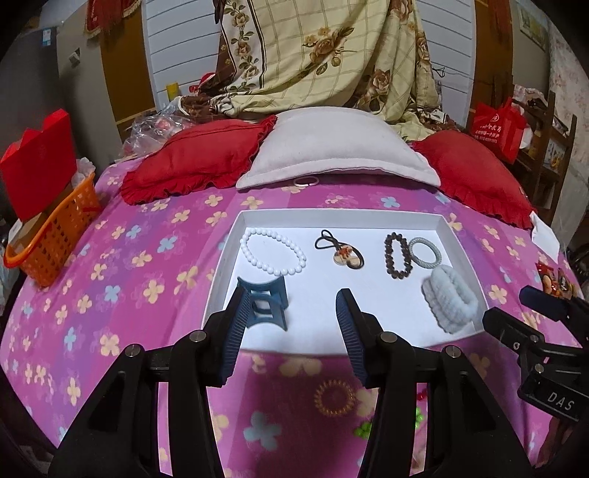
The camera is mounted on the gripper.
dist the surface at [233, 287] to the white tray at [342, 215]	19.3 centimetres
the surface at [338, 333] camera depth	23.4 centimetres
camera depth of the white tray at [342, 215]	34.3 centimetres
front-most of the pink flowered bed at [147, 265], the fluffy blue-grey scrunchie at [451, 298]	the fluffy blue-grey scrunchie
